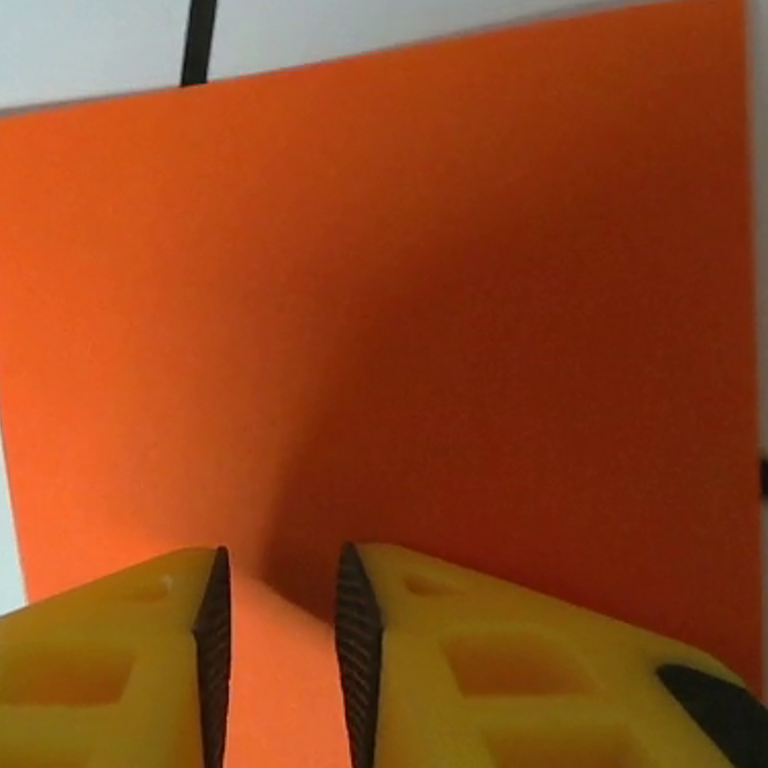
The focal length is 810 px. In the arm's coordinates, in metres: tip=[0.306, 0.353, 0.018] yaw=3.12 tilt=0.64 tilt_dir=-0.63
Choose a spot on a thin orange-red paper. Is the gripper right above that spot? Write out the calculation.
Thin orange-red paper: at (419, 295)
Where the gripper would land: (307, 571)
Error right in the picture ≈ 0.014 m
Error up in the picture ≈ 0.034 m
Picture right, in the arm's axes = (cos(yaw), sin(yaw)) = (cos(3.12), sin(3.12)) = (-1.000, 0.022)
Picture up, in the arm's axes = (-sin(yaw), cos(yaw)) = (-0.022, -1.000)
Move = error right · picture right + error up · picture up = 0.014 · (-1.000, 0.022) + 0.034 · (-0.022, -1.000) = (-0.015, -0.034) m
New position = tip + move = (0.306, 0.353) + (-0.015, -0.034) = (0.291, 0.319) m
Length of the move = √((-0.015)² + (-0.034)²) = 0.037 m
Lined up (within 0.02 m)? 0.037 ≥ 0.02, so no
